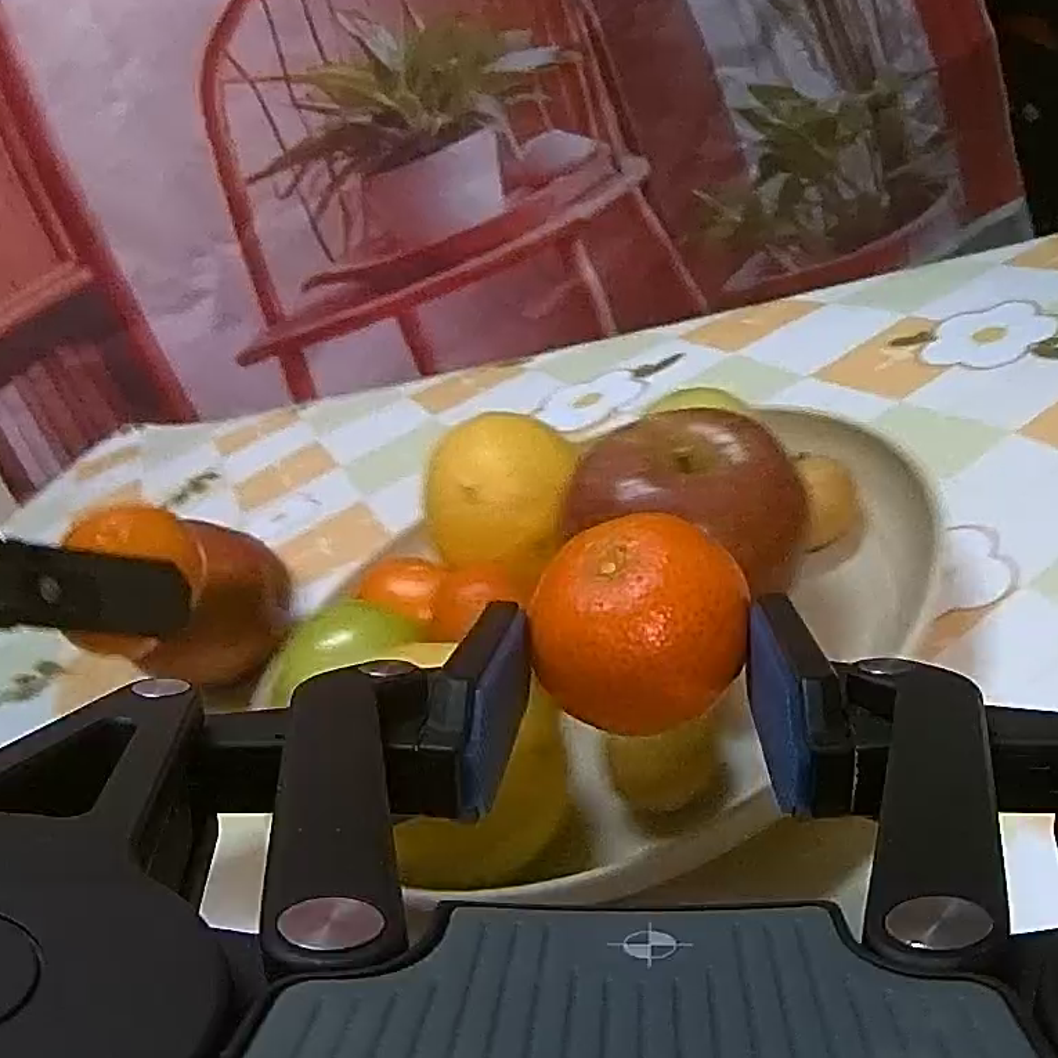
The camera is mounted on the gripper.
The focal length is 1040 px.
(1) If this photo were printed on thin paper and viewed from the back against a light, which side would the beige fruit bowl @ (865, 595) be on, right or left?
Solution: left
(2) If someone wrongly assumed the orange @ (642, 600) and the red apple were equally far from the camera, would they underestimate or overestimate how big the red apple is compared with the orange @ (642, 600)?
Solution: underestimate
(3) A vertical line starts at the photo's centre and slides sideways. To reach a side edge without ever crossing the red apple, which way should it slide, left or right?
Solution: left
